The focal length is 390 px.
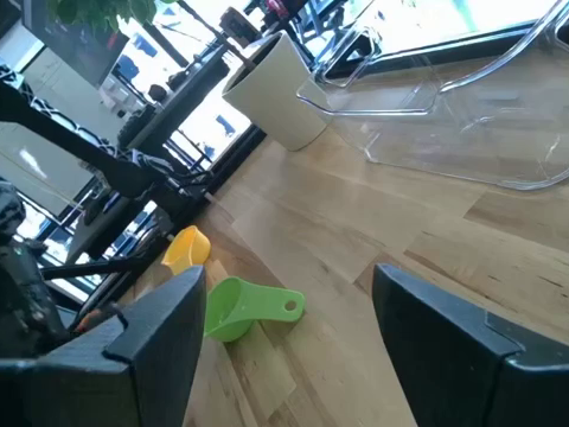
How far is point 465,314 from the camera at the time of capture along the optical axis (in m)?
0.08

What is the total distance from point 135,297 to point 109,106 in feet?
9.07

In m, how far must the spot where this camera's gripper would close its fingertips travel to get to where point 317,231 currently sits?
0.31

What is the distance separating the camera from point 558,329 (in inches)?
8.18

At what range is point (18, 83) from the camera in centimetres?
53.1

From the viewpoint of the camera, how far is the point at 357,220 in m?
0.39

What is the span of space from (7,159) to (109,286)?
296.3cm

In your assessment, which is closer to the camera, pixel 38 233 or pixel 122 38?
pixel 122 38

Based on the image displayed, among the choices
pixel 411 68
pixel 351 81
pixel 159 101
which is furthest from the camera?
pixel 159 101

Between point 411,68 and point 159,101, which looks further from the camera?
point 159,101

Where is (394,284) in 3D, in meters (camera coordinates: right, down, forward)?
(0.026, 0.017, 0.094)

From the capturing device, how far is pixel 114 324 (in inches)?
2.60

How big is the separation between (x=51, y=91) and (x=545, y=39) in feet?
11.69

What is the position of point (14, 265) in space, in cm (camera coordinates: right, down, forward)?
(-27.4, 5.2, 36.8)

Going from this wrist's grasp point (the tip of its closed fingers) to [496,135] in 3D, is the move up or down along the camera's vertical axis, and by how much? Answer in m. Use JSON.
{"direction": "up", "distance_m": 0.084}

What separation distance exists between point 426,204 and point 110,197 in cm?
105.9

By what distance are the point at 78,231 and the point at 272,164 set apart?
0.88m

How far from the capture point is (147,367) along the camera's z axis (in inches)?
2.37

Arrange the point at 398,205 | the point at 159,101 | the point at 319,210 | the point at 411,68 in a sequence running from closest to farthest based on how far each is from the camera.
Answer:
the point at 398,205 < the point at 319,210 < the point at 411,68 < the point at 159,101

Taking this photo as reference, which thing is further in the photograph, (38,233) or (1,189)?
(38,233)

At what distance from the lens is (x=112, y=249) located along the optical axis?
41.70 inches

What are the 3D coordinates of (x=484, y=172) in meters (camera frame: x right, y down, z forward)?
(0.157, -0.032, 0.314)

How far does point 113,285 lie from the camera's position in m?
0.75

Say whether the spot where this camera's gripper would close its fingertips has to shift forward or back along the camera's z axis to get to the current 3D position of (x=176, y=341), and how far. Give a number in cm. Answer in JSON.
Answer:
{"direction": "back", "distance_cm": 3.5}

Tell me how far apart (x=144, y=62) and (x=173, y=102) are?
2221 millimetres

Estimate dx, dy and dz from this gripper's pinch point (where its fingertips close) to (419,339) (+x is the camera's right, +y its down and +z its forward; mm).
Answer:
(26, 8, -26)

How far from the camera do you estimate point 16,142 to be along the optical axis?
2939mm
